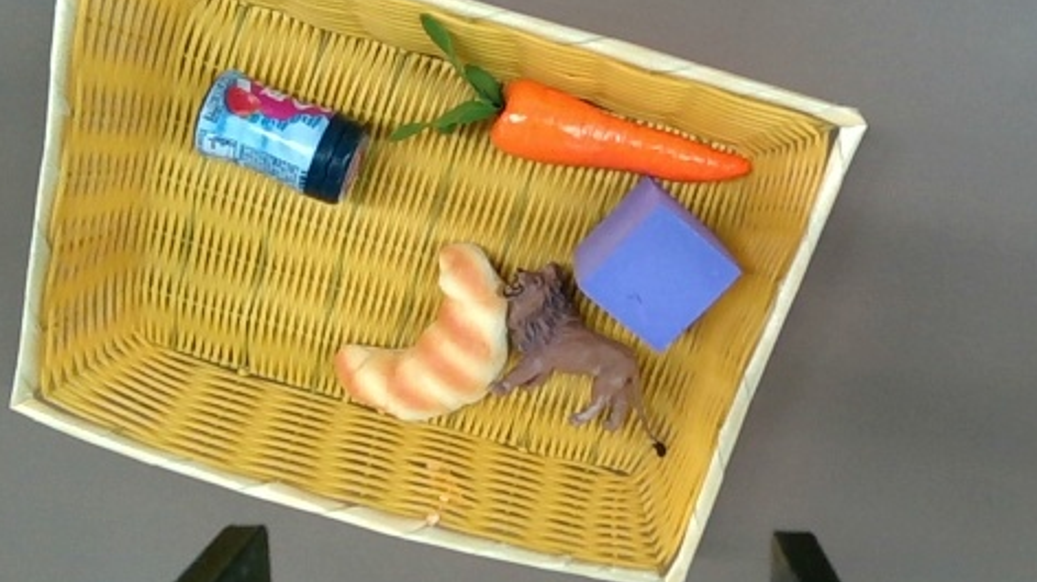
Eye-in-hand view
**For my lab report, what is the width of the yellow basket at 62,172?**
~38.1 centimeters

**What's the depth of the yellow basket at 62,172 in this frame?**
~42.9 centimeters

